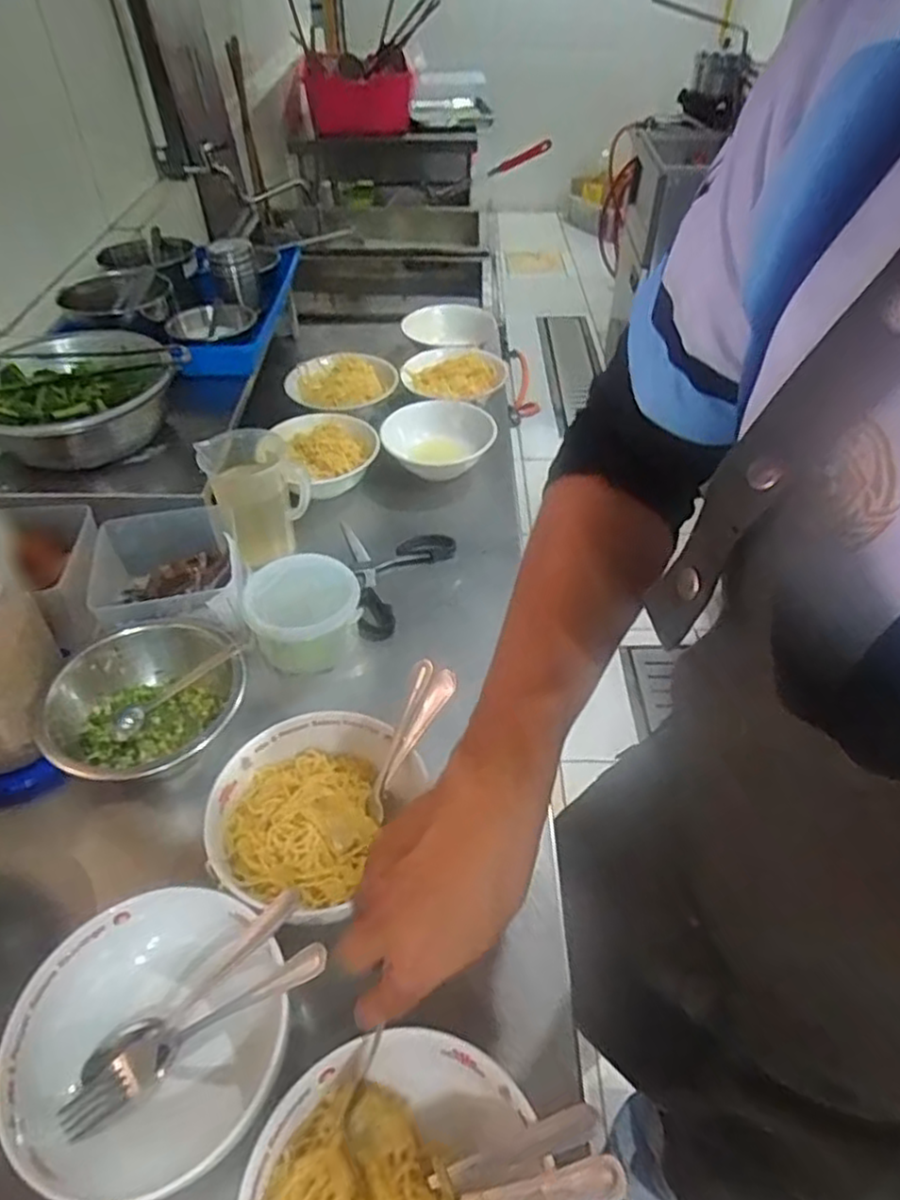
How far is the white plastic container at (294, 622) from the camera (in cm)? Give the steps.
Edge pixels: (301, 553), (301, 675)
Real size ≈ 12.5 cm
Apparent size = 675 - 553 = 122 px
Focal length ≈ 710 px
Distance = focal length · real size / apparent size = 710 · 12.5 / 122 = 72.7 cm
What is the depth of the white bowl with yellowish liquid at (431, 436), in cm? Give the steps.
Edge pixels: (379, 436), (497, 436)
Real size ≈ 16.1 cm
Apparent size = 497 - 379 = 118 px
Distance = focal length · real size / apparent size = 710 · 16.1 / 118 = 96.9 cm
